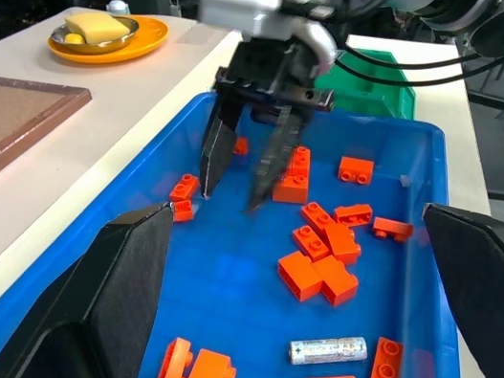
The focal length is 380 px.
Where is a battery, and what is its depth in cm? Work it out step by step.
Position in the image: (328, 349)
Edge pixels: (289, 353), (366, 348)
Size in the image = √((366 − 289)² + (353 − 348)²) = 77 px
True size ≈ 4.7 cm
Depth = focal length × true size ÷ size in the image = 380 × 4.7 ÷ 77 = 23.2 cm
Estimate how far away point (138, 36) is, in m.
0.634
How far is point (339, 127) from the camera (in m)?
0.356
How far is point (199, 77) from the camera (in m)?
0.550
